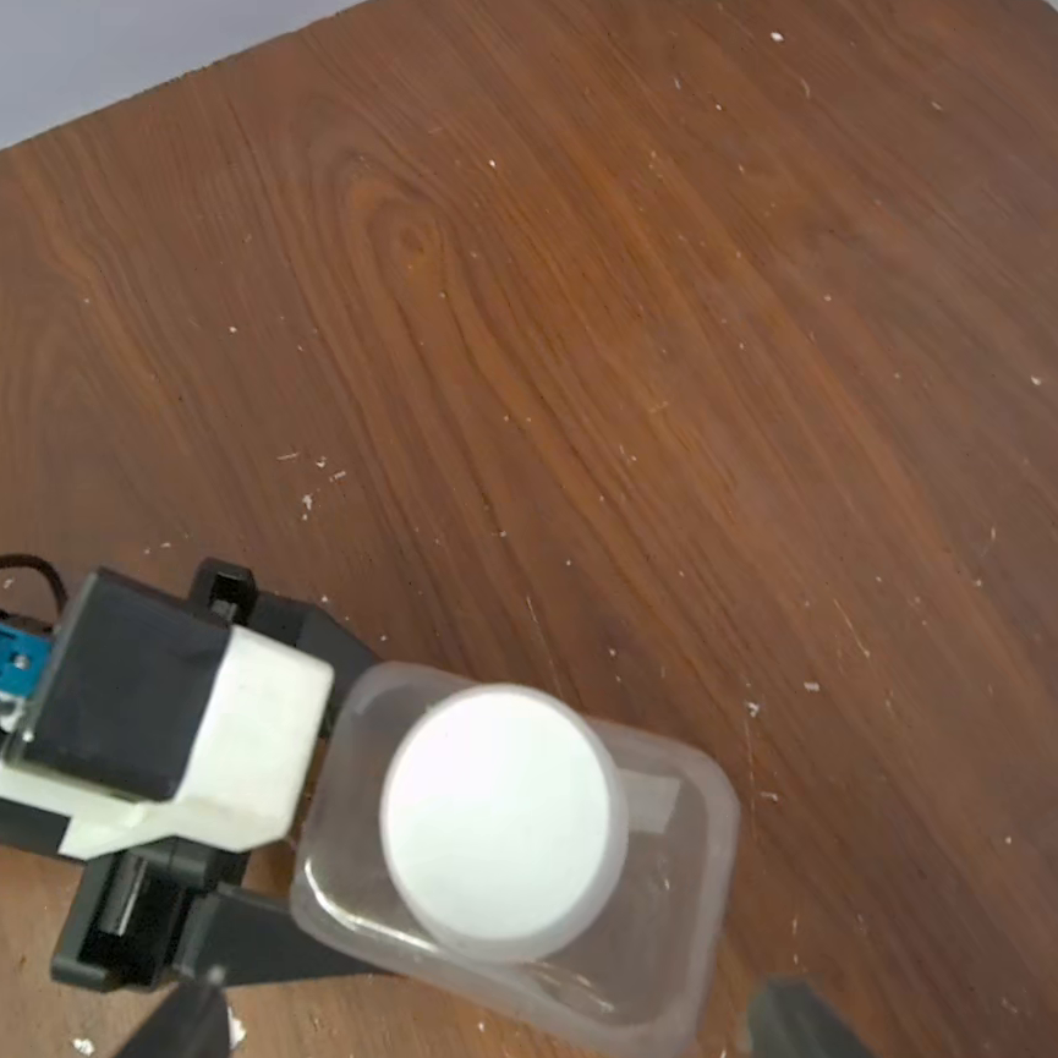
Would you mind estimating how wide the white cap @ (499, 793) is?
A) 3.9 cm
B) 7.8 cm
A
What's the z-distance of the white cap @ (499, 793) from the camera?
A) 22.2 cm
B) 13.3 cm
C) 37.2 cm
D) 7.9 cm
B
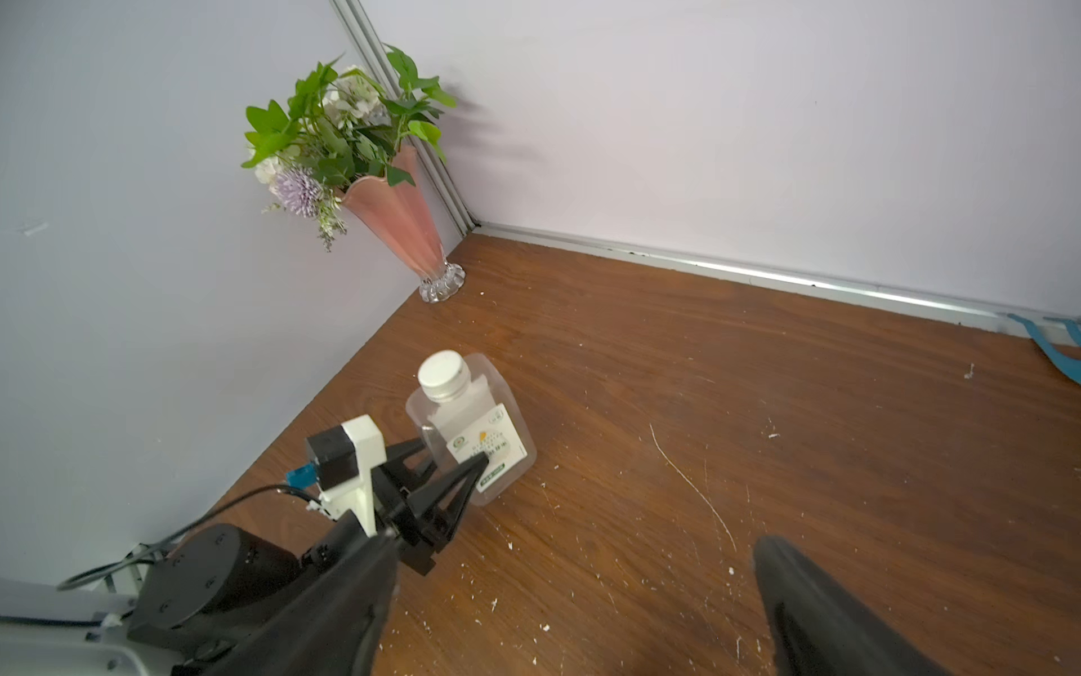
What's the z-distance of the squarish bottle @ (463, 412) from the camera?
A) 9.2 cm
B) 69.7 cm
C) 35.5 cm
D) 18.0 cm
C
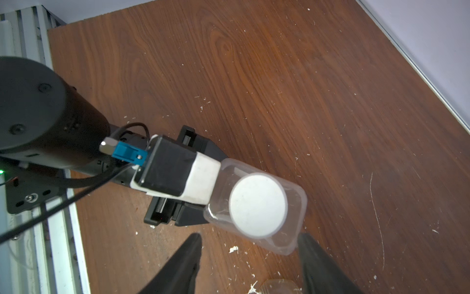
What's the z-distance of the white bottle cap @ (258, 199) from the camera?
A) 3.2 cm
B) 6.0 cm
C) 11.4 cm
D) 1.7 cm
C
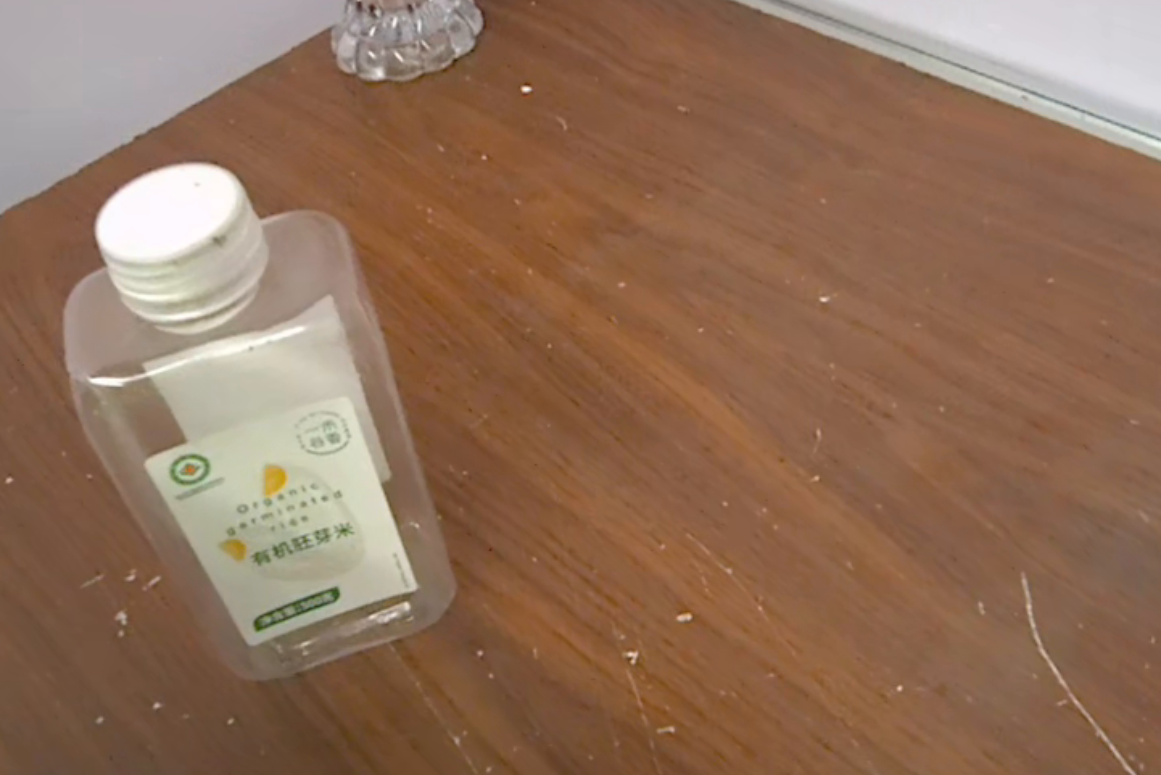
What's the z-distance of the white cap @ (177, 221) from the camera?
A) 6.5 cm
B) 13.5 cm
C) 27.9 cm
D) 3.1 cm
C
